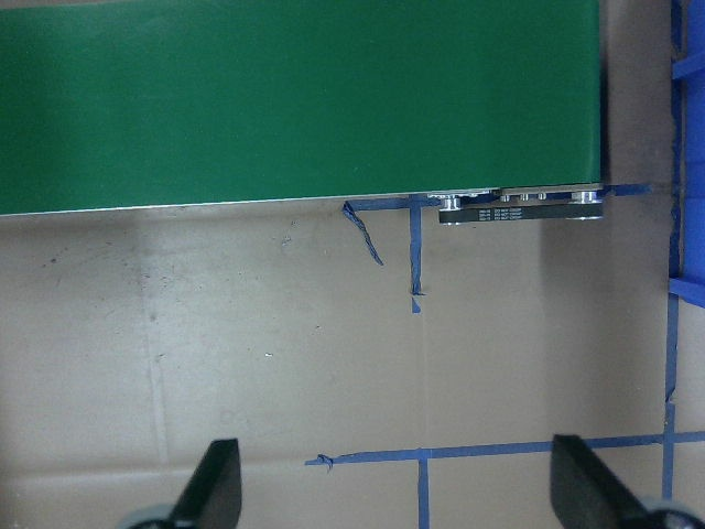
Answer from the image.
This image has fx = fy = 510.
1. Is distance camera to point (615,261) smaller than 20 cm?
no
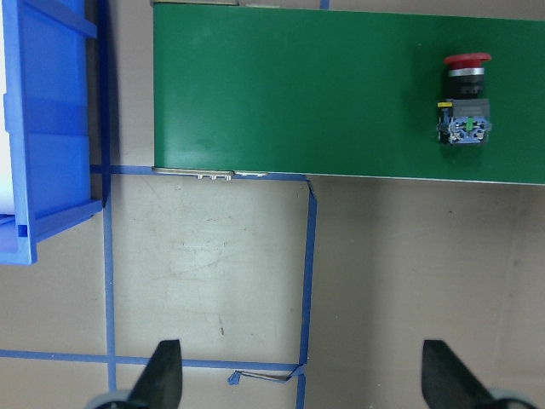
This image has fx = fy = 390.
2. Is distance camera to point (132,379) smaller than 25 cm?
no
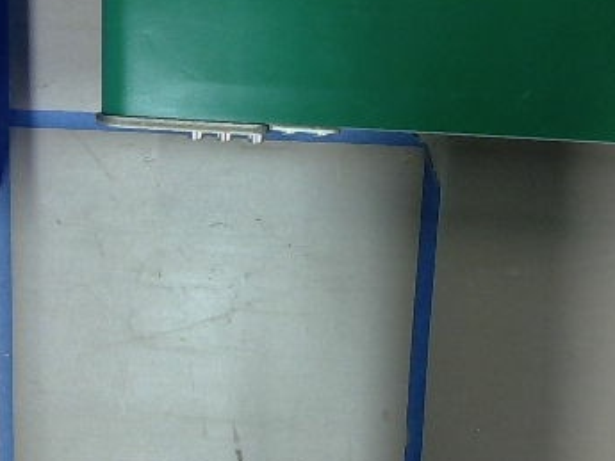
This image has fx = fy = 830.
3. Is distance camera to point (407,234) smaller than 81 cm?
yes
